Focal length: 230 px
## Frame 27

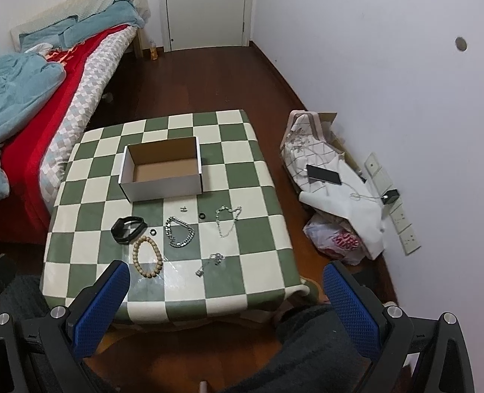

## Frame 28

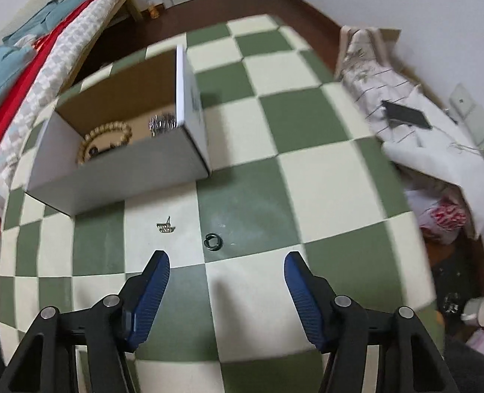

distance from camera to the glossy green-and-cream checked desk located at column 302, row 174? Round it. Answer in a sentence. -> The distance between the camera and the glossy green-and-cream checked desk located at column 302, row 174 comes out to 19 cm.
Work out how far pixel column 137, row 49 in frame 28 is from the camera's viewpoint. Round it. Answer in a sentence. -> The distance from the camera to pixel column 137, row 49 in frame 28 is 120 cm.
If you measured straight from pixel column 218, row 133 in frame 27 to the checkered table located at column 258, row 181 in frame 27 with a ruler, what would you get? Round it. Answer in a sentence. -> Pixel column 218, row 133 in frame 27 and the checkered table located at column 258, row 181 in frame 27 are 20 cm apart.
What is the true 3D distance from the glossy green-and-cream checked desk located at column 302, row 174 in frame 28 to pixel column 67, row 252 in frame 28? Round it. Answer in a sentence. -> Measured in 3D, the distance from the glossy green-and-cream checked desk located at column 302, row 174 in frame 28 to pixel column 67, row 252 in frame 28 is 25 cm.
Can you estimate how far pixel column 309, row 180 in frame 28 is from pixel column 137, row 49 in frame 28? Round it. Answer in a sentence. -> Measured point to point, pixel column 137, row 49 in frame 28 and pixel column 309, row 180 in frame 28 are 159 cm apart.
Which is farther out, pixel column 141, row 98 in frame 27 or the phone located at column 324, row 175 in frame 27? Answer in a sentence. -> Between the phone located at column 324, row 175 in frame 27 and pixel column 141, row 98 in frame 27, the one that lies farther from the camera is pixel column 141, row 98 in frame 27.
